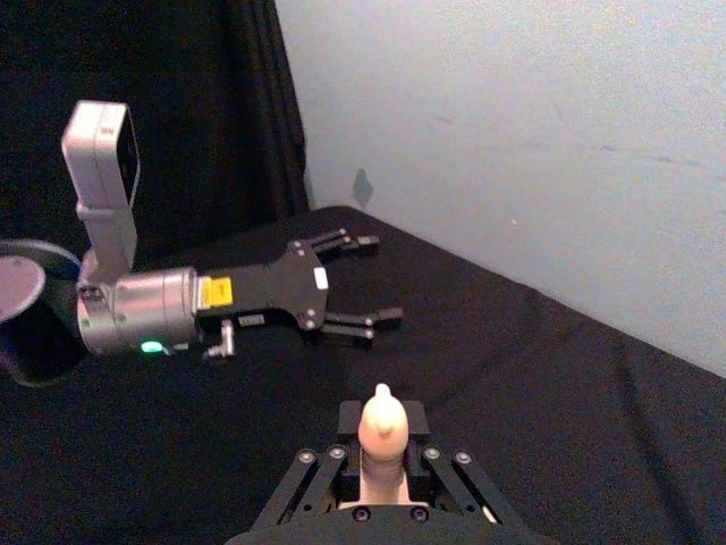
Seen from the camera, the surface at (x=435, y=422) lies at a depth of 37.1 cm.
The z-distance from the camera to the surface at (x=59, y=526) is 31.6 cm.
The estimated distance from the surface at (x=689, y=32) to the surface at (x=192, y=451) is 50.1 cm.
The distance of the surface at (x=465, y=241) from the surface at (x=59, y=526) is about 51.6 cm.
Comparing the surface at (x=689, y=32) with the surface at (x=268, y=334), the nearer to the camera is the surface at (x=689, y=32).
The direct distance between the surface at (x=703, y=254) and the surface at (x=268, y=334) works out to 42.3 cm.
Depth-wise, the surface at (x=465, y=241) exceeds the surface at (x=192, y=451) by 24.3 cm.
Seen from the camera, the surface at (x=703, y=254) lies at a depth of 36.8 cm.
